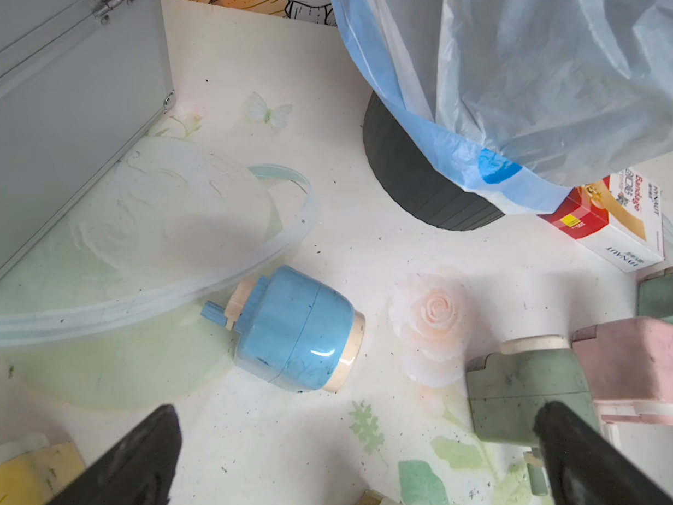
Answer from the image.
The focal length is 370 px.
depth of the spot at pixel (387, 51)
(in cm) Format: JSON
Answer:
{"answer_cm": 22.4}
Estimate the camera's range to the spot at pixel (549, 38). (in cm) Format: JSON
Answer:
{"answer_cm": 15.6}
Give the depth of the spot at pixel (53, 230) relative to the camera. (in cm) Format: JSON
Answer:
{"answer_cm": 27.6}
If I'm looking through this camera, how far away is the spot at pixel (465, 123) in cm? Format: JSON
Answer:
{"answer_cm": 21.4}
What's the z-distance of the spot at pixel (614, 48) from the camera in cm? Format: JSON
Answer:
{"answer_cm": 14.6}
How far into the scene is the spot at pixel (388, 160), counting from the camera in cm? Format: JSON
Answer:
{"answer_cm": 33.3}
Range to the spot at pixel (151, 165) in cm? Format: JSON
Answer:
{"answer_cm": 30.9}
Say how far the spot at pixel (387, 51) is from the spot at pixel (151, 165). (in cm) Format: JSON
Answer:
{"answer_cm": 20.8}
